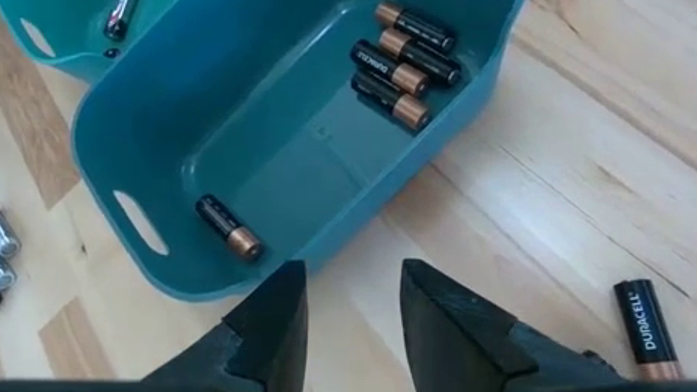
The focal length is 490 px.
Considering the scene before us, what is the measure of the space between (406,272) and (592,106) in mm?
191

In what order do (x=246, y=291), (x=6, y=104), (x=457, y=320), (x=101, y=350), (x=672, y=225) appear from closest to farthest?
1. (x=457, y=320)
2. (x=246, y=291)
3. (x=672, y=225)
4. (x=101, y=350)
5. (x=6, y=104)

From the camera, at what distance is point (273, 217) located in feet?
0.901

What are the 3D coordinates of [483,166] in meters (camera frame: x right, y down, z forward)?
(0.067, -0.015, 0.253)

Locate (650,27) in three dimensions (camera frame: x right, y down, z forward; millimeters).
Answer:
(146, -82, 252)

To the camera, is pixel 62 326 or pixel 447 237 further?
pixel 62 326

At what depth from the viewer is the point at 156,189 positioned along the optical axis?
0.274m

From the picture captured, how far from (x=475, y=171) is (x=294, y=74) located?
0.125 m

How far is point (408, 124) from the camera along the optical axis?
263mm

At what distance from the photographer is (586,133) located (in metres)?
0.244

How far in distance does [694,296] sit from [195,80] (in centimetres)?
26.0

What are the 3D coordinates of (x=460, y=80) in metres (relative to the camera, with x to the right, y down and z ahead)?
(0.058, -0.061, 0.265)

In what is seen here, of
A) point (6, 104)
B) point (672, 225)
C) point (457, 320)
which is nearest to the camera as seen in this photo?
point (457, 320)

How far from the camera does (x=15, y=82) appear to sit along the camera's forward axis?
0.399 meters

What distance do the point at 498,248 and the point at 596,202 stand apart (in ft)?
0.155

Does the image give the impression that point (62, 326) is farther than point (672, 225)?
Yes

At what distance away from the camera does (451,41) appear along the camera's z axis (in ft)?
0.883

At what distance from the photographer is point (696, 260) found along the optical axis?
0.699 ft

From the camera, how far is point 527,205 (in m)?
0.241

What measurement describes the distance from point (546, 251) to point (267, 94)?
7.10 inches

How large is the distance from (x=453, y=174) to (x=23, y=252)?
0.301 metres

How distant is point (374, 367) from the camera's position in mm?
236

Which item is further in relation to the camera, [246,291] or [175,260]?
[175,260]
